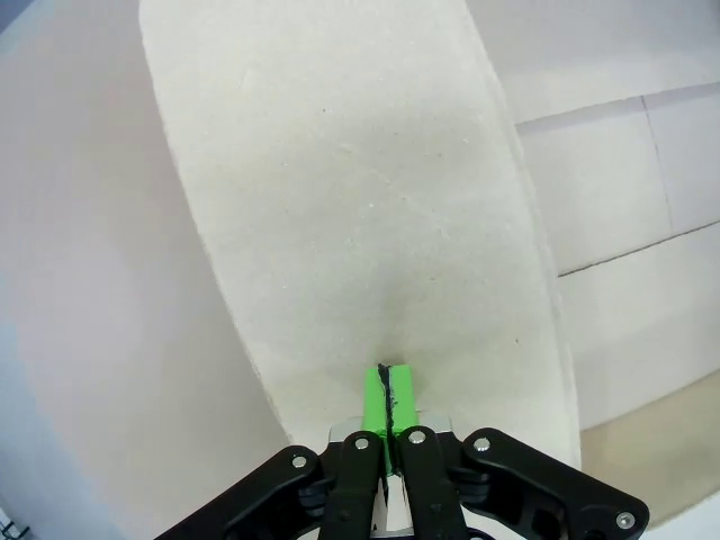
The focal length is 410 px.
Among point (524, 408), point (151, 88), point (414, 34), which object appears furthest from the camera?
point (151, 88)

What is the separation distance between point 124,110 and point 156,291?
137 millimetres

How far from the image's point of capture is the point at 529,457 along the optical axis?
0.311 feet

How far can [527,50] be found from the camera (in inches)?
8.04

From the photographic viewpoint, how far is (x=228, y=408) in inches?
11.41

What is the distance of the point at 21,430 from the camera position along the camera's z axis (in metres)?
0.36

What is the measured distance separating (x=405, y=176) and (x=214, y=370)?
21.5cm

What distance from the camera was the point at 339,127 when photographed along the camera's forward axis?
0.14 m

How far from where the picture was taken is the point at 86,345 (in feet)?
0.98

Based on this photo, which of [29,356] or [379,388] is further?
[29,356]

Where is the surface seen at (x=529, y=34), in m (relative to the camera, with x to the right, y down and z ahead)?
(0.104, -0.146, 0.202)

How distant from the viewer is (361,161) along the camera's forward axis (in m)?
0.14

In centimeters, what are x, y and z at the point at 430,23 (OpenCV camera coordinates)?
(2.6, -9.0, 12.5)

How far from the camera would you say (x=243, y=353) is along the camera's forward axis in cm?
27.6

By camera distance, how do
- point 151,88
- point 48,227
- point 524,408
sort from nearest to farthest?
1. point 524,408
2. point 151,88
3. point 48,227

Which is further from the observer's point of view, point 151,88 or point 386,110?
point 151,88

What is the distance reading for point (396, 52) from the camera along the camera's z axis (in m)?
0.13

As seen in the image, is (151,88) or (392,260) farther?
(151,88)

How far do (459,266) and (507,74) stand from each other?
14.1cm

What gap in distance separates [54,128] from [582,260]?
410 mm

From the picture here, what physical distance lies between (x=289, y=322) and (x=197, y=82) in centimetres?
10.4

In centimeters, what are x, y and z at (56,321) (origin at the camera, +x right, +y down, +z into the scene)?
(-27.5, 4.2, 29.8)

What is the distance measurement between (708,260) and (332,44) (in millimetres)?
284
